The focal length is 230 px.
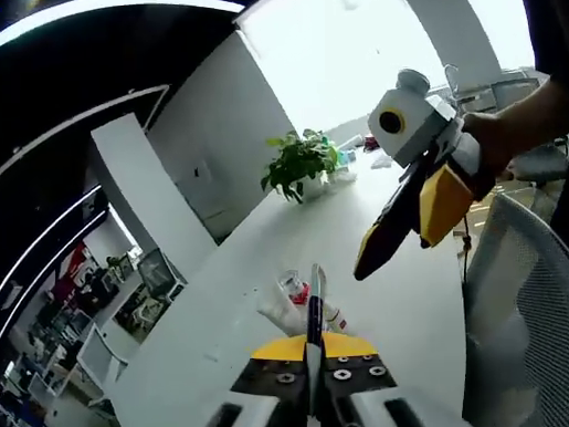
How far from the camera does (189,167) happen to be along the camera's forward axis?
351.7 cm

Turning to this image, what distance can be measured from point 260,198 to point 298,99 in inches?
57.36

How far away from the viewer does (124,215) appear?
258.5 centimetres

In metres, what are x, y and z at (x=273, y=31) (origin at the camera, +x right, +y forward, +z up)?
(-0.183, 2.051, 2.058)

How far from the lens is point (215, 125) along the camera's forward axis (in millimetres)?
2950

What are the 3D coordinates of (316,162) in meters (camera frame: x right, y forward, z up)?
(0.145, 1.059, 0.239)

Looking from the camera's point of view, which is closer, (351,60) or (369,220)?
(369,220)

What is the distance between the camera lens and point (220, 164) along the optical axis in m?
3.241

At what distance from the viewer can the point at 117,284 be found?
2.664 meters

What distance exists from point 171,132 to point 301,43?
2417mm

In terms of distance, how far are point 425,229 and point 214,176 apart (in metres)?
3.514

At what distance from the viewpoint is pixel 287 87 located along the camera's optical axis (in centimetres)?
239.2

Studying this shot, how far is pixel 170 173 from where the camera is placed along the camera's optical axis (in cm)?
377.4

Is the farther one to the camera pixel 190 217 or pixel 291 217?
pixel 190 217

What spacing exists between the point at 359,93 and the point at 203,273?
7.181ft

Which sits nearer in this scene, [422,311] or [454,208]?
[454,208]

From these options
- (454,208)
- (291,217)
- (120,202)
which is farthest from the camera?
(120,202)

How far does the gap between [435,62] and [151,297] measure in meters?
3.649

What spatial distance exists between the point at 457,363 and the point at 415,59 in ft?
8.046

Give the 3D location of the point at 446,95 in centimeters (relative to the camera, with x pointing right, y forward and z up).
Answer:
(150.8, 162.2, 116.9)

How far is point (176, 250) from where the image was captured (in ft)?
8.974

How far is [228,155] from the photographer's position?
3110 mm

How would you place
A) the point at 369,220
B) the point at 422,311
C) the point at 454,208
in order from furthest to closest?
the point at 369,220, the point at 422,311, the point at 454,208
